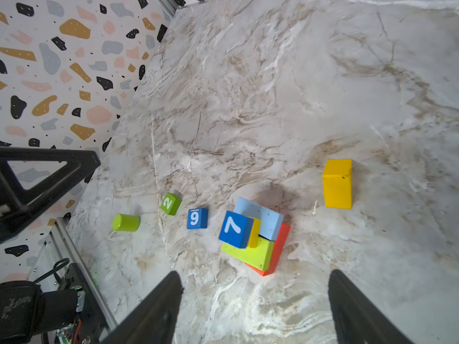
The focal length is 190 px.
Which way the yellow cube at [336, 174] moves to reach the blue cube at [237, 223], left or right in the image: left.
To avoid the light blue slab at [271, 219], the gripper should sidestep left.
